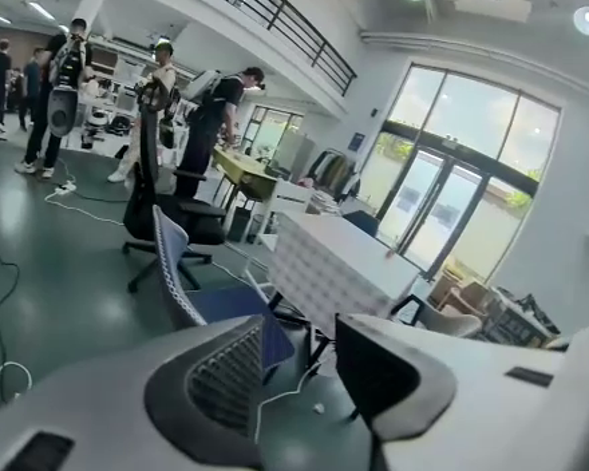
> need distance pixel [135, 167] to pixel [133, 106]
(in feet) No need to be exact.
about 8 ft
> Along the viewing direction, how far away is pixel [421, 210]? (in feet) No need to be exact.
about 12 ft
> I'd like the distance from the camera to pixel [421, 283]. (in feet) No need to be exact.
about 11 ft
